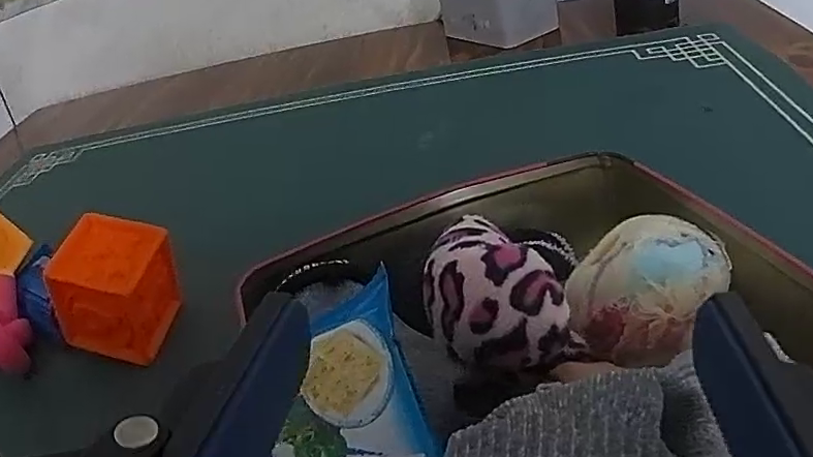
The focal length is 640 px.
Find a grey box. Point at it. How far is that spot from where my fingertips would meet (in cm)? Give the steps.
Where the fingertips would meet: at (504, 309), depth ≈ 12.9 cm
Grey box: at (503, 8), depth ≈ 60.6 cm
Ahead = object depth - fingertip depth = 60.6 - 12.9 = 47.7 cm
Right of the fingertips ≈ 0.3 cm
Down from the fingertips ≈ -15.8 cm
Total distance = √(ahead² + right² + down²) = √(47.7² + 0.3² + (-15.8)²) = 50.2 cm
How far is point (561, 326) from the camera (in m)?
0.178
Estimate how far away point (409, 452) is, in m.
0.147
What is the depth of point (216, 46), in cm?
75.8
